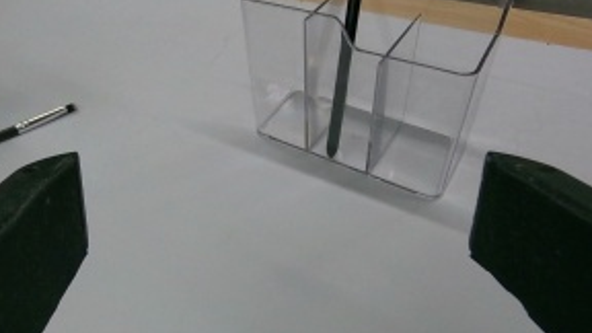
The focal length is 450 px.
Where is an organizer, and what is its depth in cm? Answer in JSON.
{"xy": [422, 46], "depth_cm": 26.0}
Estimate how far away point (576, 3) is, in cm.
151.0
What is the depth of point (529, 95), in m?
0.309
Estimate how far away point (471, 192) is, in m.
0.253
